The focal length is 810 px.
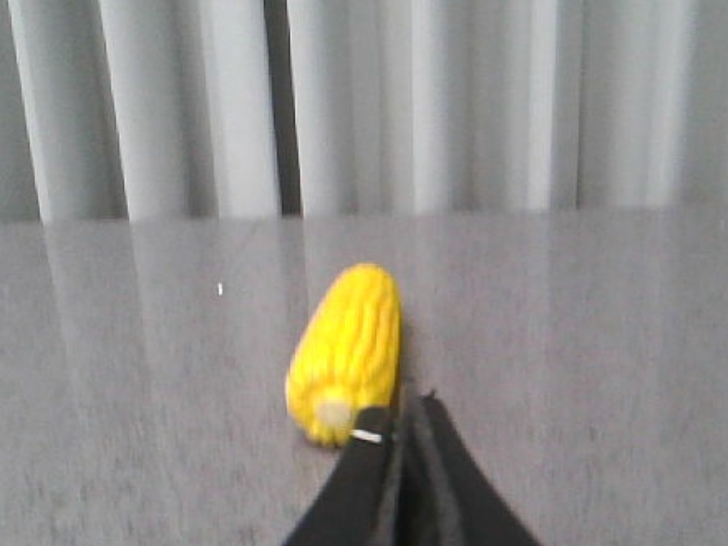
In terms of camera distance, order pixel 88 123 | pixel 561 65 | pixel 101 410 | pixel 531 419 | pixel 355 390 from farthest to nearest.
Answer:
pixel 88 123
pixel 561 65
pixel 101 410
pixel 531 419
pixel 355 390

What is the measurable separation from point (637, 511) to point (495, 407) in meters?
0.101

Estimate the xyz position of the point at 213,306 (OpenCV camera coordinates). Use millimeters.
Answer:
(-106, 23, 577)

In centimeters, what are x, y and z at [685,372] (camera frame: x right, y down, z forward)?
(17.7, 5.5, 44.8)

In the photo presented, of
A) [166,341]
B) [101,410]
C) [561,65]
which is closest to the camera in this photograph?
[101,410]

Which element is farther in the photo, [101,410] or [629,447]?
[101,410]

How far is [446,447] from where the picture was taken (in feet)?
0.322

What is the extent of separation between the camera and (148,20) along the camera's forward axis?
0.770m

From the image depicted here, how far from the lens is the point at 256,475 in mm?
374

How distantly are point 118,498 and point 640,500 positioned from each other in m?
0.222

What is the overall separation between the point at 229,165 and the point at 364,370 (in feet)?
1.516

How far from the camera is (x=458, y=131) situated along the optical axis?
76.8 centimetres

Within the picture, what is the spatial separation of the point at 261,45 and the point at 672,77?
38.2 cm

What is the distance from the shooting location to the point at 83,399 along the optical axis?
45.2cm

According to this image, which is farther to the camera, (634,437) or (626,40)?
(626,40)

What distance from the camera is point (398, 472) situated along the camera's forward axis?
93 millimetres

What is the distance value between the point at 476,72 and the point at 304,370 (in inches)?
18.21

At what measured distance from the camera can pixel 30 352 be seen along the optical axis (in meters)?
0.513

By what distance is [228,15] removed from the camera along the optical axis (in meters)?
0.749

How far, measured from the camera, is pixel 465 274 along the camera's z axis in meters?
0.620

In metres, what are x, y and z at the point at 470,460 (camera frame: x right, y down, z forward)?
(0.012, 0.022, 0.096)

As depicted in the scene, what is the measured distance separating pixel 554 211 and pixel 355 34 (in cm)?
25.4

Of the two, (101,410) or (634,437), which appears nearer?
(634,437)
